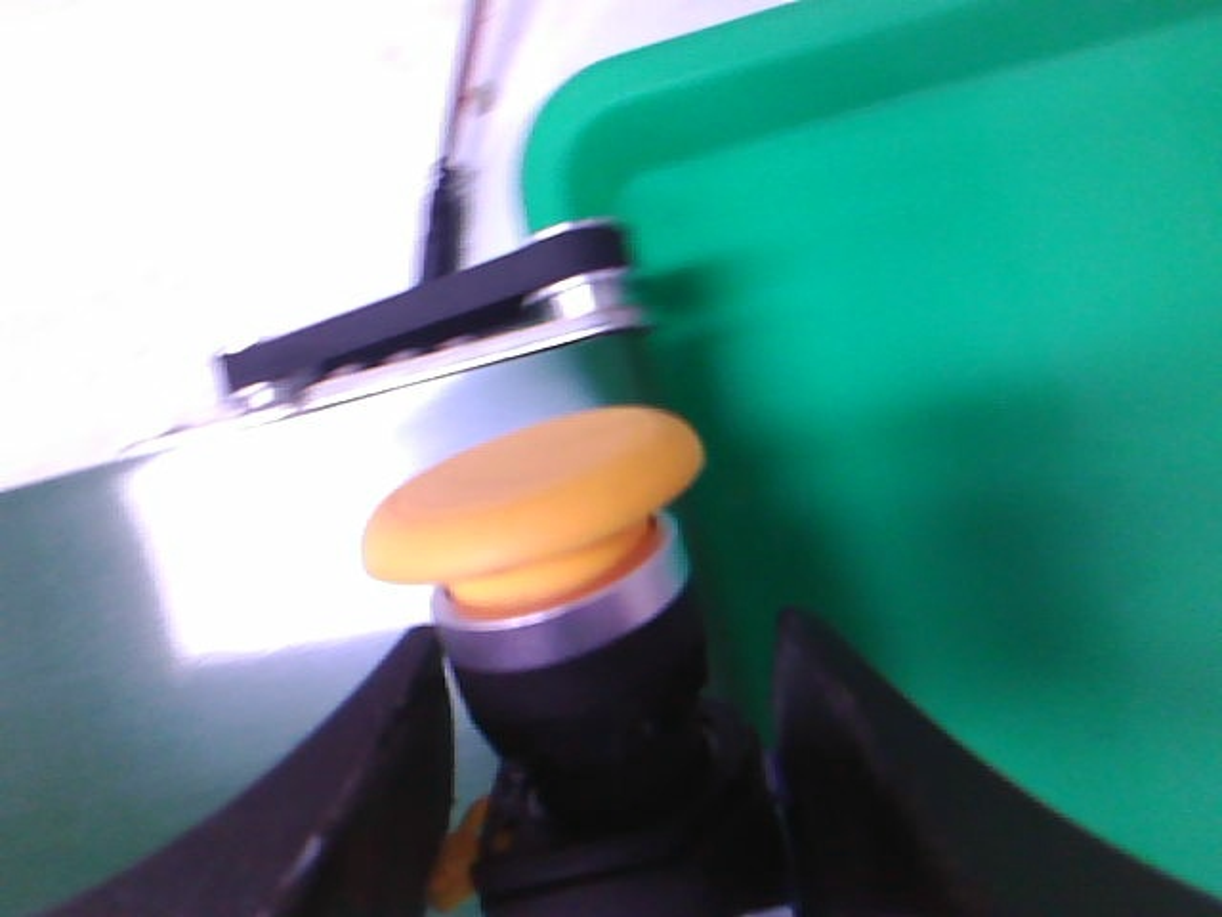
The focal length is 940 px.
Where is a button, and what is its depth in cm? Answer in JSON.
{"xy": [535, 501], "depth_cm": 10.0}
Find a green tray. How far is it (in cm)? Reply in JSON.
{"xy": [957, 346], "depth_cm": 26.5}
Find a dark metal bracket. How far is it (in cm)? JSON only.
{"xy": [419, 327], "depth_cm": 22.6}
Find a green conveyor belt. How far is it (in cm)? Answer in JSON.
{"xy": [113, 705], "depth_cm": 22.2}
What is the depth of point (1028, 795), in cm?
7.6
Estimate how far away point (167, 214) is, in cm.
30.6
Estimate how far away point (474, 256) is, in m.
0.29
